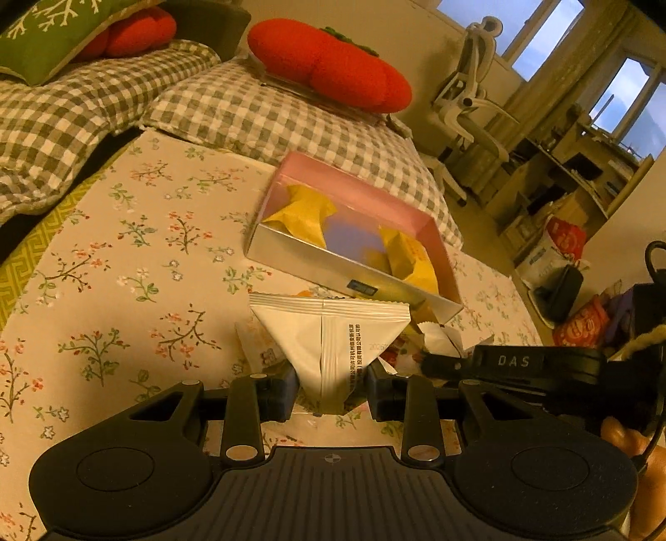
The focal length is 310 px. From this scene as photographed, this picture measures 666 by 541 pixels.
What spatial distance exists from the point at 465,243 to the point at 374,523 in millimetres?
1676

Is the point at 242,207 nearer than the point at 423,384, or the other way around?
the point at 423,384

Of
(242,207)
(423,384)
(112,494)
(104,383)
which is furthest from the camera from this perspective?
(242,207)

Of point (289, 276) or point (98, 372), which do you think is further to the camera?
point (289, 276)

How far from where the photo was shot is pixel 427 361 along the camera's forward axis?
19.2cm

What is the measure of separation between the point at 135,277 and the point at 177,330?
0.061 meters

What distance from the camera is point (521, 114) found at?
1701 millimetres

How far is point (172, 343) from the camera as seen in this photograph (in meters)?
0.210

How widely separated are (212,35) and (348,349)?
31.41 inches

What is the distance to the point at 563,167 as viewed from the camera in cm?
149.7

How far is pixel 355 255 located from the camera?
1.260 feet

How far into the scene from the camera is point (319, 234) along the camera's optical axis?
0.318 meters

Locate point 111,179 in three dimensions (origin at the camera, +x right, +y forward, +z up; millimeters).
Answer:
(-244, 263, 120)

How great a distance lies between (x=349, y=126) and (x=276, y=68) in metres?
0.173

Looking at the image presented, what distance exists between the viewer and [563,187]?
1498 mm

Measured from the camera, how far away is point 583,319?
1219mm

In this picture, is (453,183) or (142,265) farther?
(453,183)

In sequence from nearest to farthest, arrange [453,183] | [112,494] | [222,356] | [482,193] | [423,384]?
1. [112,494]
2. [423,384]
3. [222,356]
4. [453,183]
5. [482,193]

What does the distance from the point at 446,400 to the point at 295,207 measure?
268mm

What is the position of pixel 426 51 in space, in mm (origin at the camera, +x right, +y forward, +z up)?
(638, 1610, 1626)

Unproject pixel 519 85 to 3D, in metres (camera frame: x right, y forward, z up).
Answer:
(1.418, 1.687, 1.555)

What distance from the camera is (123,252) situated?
0.756 feet

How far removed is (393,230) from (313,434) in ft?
0.883
